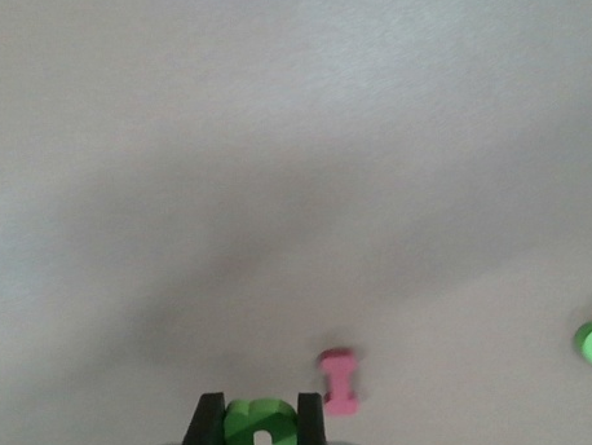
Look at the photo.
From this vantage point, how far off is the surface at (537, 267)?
The camera is 238 millimeters from the surface at (537, 267).
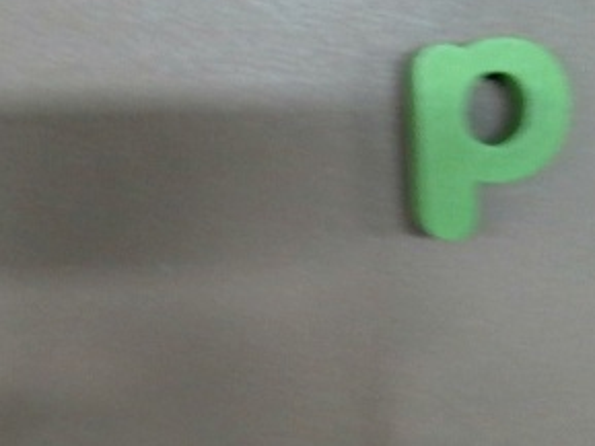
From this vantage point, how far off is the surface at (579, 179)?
The camera is 141 millimeters from the surface at (579, 179).
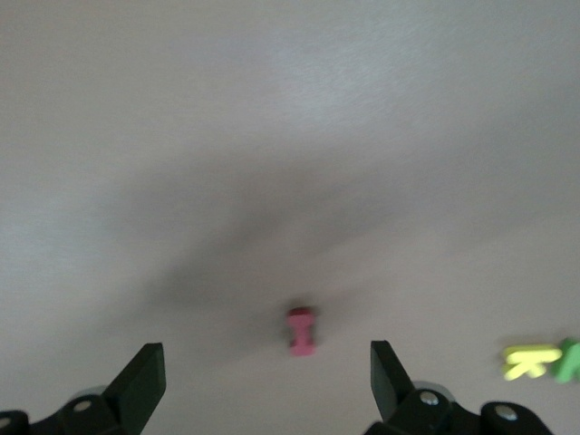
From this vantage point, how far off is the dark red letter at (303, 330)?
The camera is 230 millimeters from the dark red letter at (303, 330).
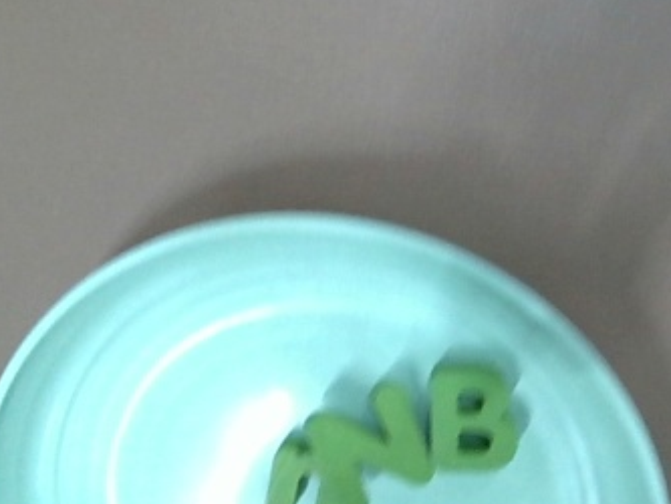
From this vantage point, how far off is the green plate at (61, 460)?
The camera is 232 millimeters from the green plate at (61, 460).
